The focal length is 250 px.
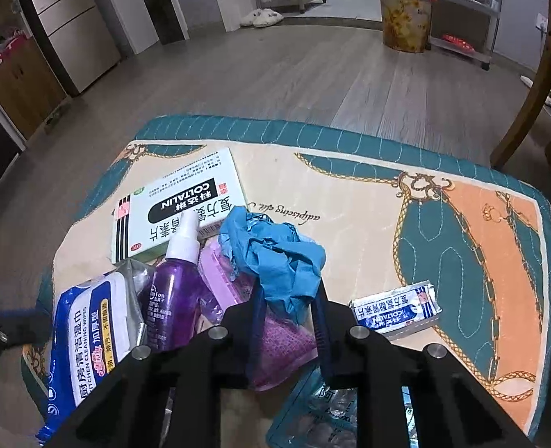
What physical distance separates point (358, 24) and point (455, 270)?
154.7 cm

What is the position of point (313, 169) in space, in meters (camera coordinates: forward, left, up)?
(0.207, -0.032, 0.046)

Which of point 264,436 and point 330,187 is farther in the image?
point 330,187

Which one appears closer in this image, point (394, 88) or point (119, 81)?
point (394, 88)

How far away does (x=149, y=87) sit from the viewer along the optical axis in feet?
3.341

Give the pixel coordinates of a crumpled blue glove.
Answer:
(279, 259)

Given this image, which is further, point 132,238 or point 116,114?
point 116,114

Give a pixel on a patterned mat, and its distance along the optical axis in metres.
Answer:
(373,186), 0.188 metres

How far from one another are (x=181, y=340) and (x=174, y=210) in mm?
101

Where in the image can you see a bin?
(405, 17)

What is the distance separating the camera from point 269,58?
0.880 metres

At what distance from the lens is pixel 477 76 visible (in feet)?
2.128

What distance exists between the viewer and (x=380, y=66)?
0.725m

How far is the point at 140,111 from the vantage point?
2.860 ft

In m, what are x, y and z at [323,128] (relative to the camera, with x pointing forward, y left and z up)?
(0.230, -0.046, 0.094)

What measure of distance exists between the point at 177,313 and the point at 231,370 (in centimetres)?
8.5

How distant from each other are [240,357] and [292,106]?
69.0cm

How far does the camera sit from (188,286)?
0.146m

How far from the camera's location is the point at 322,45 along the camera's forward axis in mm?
889

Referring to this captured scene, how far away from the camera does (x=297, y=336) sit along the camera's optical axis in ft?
0.397
